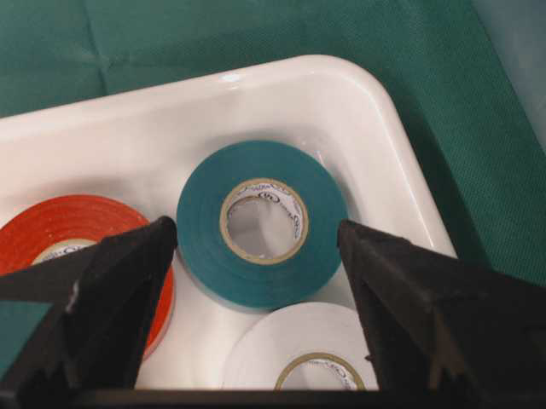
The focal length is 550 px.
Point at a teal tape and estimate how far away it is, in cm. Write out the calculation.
Pixel: (251, 285)
Opposite edges: (248, 306), (272, 142)
Span in the image = √((272 - 248)² + (306 - 142)²) = 166 px
Real span ≈ 7.2 cm
Distance from the camera = focal length · real span / span in the image = 550 · 7.2 / 166 = 23.9 cm
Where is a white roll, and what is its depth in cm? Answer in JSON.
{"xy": [308, 345], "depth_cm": 21.5}
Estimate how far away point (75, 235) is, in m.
0.218
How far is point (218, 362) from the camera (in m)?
0.226
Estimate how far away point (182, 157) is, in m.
0.247
